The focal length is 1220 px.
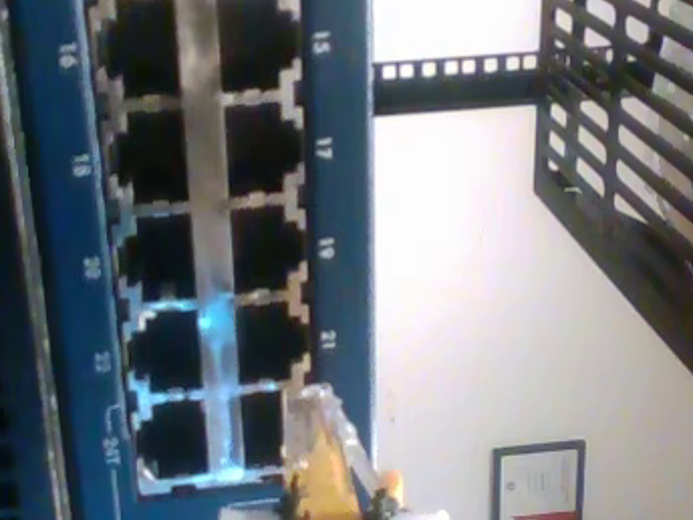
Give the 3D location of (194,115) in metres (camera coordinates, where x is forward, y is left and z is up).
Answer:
(0.158, 0.020, 0.019)

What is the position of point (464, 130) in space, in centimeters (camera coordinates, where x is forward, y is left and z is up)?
(313.8, -30.1, 33.2)

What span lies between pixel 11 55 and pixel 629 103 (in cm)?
40.3

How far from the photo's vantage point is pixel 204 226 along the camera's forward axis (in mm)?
165

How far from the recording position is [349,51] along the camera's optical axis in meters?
0.159

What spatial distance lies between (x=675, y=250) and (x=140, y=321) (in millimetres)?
336

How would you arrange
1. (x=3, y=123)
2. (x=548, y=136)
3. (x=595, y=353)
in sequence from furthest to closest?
(x=595, y=353) → (x=548, y=136) → (x=3, y=123)

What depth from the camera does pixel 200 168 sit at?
0.529ft

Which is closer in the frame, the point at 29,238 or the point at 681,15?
the point at 29,238

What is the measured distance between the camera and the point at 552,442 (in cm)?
389.5

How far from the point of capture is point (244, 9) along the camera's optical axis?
0.154 meters

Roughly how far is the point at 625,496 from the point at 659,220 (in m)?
3.750

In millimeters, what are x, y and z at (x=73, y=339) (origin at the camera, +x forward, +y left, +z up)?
(166, 37, -11)

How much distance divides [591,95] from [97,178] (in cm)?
42.8

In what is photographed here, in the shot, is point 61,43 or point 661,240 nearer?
point 61,43

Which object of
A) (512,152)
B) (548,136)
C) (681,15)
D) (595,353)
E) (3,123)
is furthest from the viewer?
(595,353)

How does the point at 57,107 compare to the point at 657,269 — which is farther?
the point at 657,269

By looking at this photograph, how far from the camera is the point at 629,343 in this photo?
12.081ft

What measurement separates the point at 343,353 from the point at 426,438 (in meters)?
3.432

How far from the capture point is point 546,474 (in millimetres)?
4080

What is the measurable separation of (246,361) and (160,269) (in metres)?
0.019

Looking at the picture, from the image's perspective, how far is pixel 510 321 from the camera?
3405 millimetres

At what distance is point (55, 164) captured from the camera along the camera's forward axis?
0.157 meters
